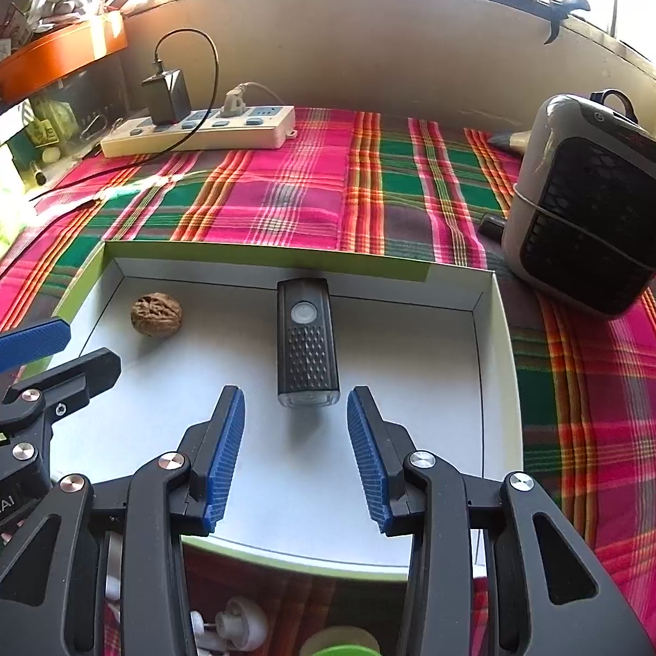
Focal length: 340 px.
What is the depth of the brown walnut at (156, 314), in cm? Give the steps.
Physical size ≈ 2.5 cm
Endpoints: (156, 292), (156, 338)
Size in the image = 338 - 292 = 46 px
Distance = focal length × physical size / size in the image = 340 × 2.5 / 46 = 18.5 cm
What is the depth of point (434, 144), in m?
0.33
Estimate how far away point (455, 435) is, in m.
0.14
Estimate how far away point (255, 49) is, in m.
0.40
